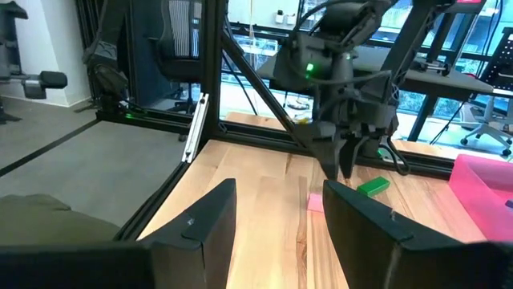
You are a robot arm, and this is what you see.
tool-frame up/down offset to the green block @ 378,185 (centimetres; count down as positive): 19.2
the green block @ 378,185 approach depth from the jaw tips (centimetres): 34.4
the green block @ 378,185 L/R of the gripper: right
